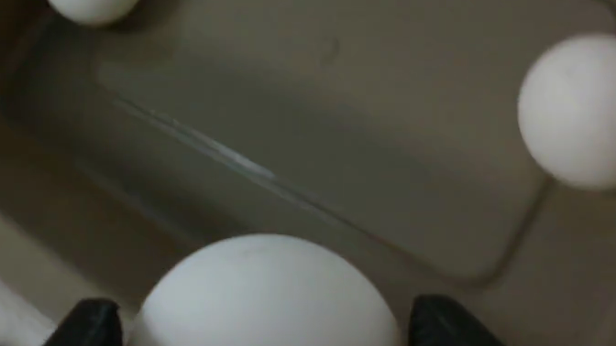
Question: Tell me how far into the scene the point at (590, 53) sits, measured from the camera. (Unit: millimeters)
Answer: Somewhere near 231 mm.

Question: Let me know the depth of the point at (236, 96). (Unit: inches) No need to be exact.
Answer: It's roughly 12 in from the lens.

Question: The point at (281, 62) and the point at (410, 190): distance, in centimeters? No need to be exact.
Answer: About 7 cm.

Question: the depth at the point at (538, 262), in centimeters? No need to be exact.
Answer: 25 cm, roughly.

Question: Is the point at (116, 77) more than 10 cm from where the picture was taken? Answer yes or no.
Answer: yes

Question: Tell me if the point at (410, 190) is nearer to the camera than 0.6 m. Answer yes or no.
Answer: yes

